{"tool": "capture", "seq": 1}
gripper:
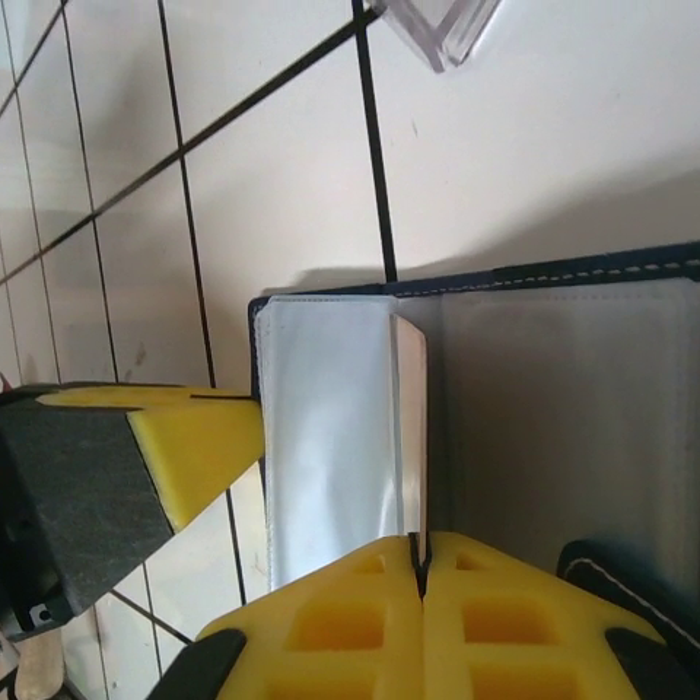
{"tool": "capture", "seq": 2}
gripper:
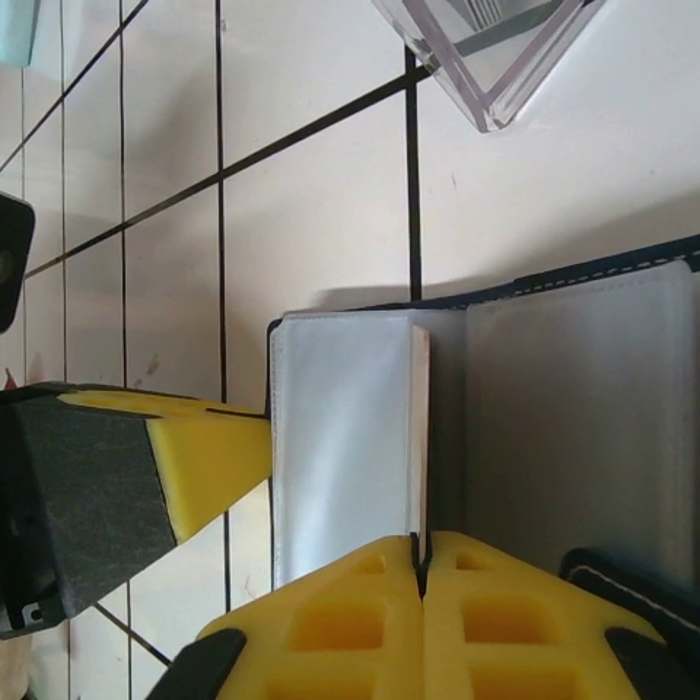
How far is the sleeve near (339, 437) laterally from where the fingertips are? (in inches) Left 0.8 inches
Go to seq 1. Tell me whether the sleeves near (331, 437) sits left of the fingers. Yes
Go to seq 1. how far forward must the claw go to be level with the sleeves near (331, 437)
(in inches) 2.0 inches
